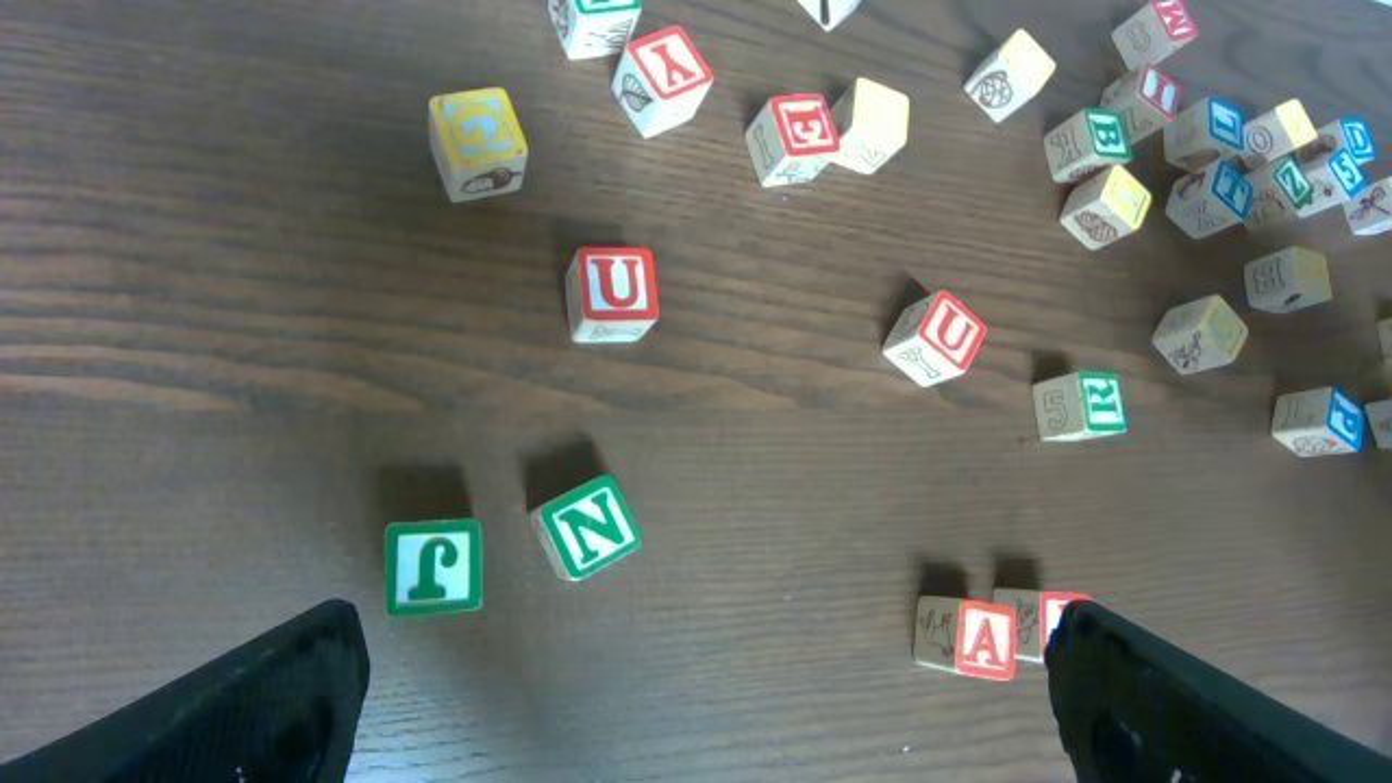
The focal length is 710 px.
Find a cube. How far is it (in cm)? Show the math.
Position in the image: (664, 77)
Edges: (635, 41), (687, 121)
Apparent size = sqrt((687 - 635)^2 + (121 - 41)^2) = 95 px
True size ≈ 4.1 cm
Distance from the camera = focal length * true size / apparent size = 710 * 4.1 / 95 = 30.6 cm
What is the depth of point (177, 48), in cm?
26.9
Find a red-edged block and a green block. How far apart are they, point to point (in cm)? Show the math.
Red-edged block: pixel (988, 620), depth ≈ 30.0 cm
Green block: pixel (588, 525), depth ≈ 25.2 cm
Difference across the image ≈ 17.0 cm
Depth difference = 30.0 - 25.2 = 4.8 cm
Distance = sqrt(difference across the image^2 + depth difference^2) = sqrt(17.0^2 + 4.8^2) = 17.7 cm
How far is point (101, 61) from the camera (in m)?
0.260
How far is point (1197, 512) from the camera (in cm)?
39.7
